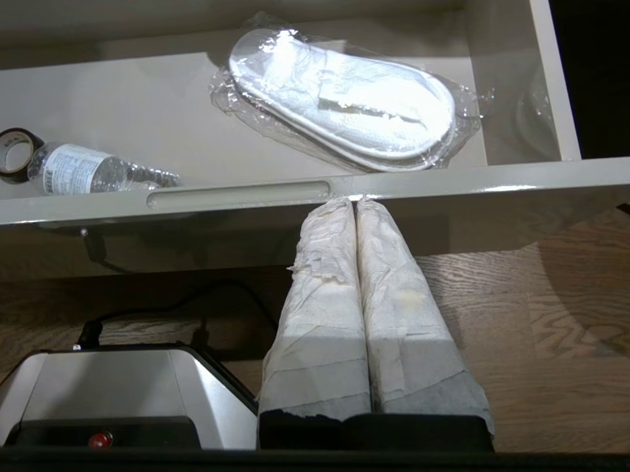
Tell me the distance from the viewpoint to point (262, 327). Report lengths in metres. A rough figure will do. 0.83
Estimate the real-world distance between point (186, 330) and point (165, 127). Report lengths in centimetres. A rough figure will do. 46
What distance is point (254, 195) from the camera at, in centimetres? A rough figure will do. 27
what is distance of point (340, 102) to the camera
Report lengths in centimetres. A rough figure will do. 46
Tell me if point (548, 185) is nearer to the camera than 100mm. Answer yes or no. No.
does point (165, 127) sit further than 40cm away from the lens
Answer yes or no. Yes.
